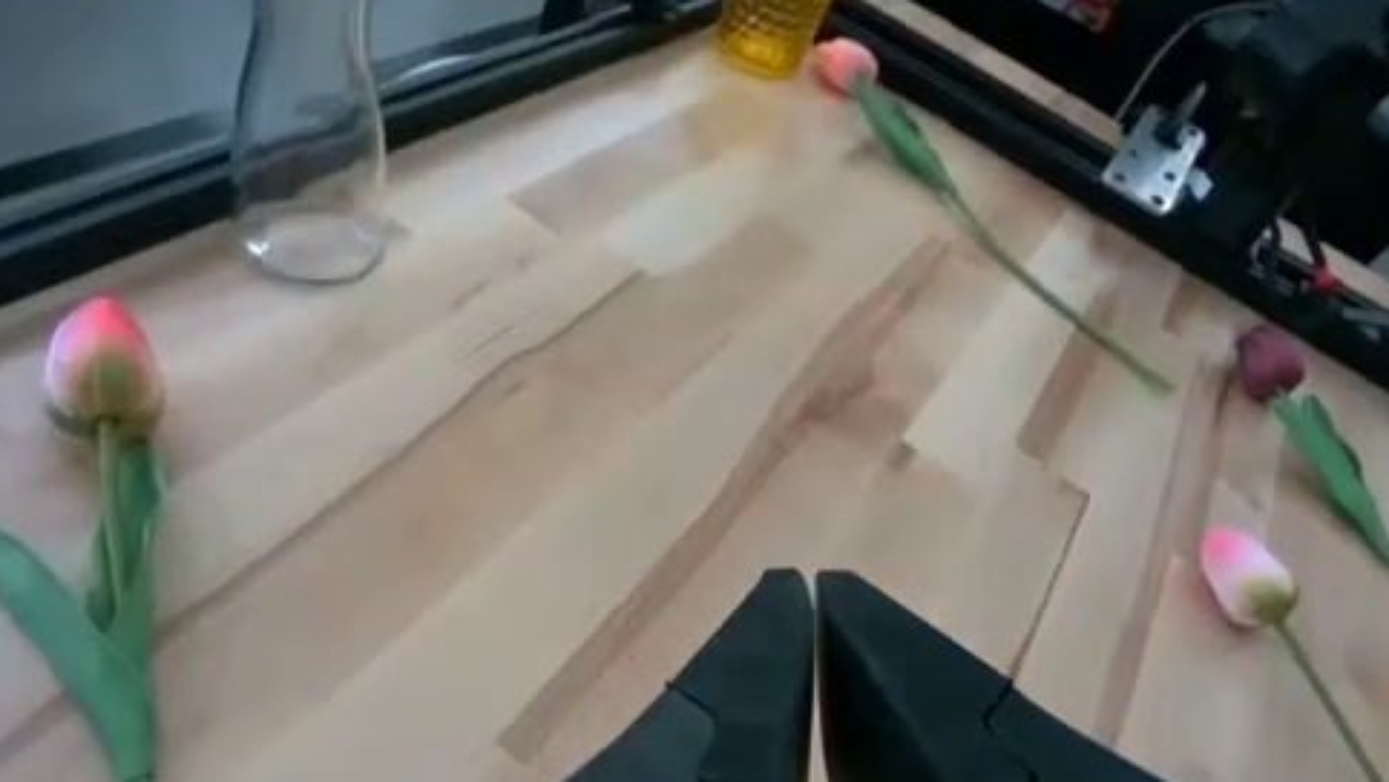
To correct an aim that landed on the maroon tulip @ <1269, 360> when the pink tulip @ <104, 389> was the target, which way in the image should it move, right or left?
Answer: left
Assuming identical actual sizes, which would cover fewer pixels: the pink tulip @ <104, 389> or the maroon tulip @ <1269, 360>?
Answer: the maroon tulip
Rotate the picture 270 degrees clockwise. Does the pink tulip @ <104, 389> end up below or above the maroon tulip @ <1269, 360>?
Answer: below
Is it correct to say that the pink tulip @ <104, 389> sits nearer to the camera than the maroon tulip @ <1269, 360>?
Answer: yes
